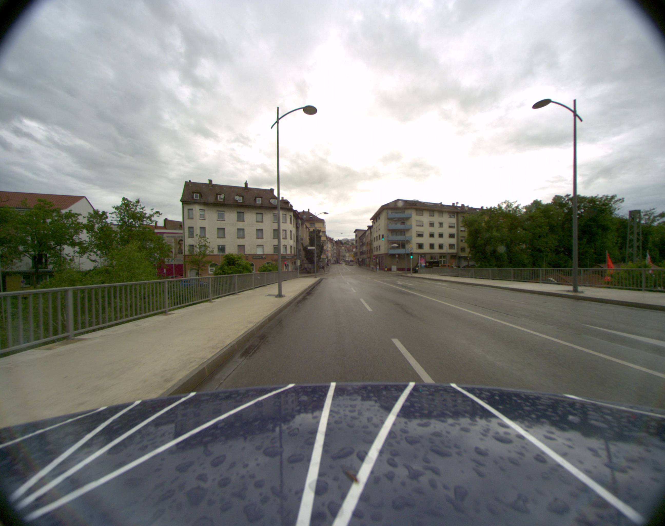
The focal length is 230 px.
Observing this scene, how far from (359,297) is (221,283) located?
907cm

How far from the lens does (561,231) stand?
51378 mm

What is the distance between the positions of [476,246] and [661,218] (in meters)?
63.9

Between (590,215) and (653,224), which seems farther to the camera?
(653,224)

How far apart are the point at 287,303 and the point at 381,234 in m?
56.7

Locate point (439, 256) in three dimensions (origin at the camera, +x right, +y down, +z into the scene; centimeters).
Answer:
(2862, -247, 6319)

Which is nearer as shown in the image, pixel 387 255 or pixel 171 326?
pixel 171 326

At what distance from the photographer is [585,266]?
2133 inches

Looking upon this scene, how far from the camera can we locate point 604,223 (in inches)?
2036

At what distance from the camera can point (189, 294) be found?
7.90 meters

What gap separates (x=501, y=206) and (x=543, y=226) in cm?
826

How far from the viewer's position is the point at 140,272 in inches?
522

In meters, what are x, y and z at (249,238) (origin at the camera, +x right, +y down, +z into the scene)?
(-16.09, -5.07, 44.53)

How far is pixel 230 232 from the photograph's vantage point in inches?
1702

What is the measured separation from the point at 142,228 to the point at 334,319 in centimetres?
3566

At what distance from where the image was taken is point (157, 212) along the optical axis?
30.4 metres

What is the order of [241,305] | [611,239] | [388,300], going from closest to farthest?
[241,305] → [388,300] → [611,239]

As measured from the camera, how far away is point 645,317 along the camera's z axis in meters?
7.72

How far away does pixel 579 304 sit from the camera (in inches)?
403

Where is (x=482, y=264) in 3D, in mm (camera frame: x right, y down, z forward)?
(28059, -126, 44018)

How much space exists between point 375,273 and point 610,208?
5309 centimetres

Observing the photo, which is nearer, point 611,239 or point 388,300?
point 388,300

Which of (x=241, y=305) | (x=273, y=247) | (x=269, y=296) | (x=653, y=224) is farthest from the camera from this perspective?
(x=653, y=224)
